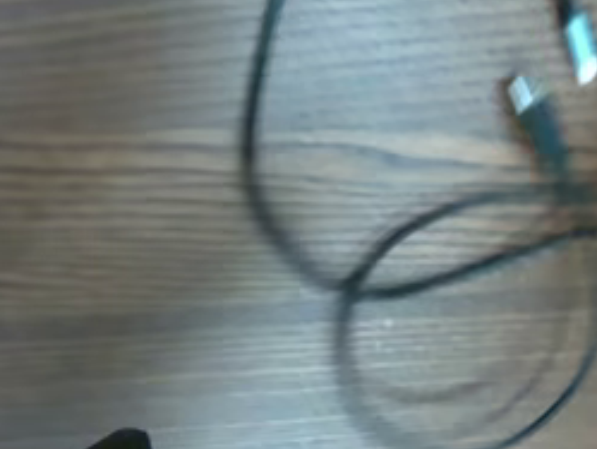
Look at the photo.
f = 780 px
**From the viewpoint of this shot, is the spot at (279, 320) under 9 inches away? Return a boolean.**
false

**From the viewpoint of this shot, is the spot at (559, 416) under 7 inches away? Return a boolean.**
false

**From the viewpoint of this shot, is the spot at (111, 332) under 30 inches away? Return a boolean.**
true

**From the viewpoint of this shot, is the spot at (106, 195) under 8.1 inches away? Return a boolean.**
false

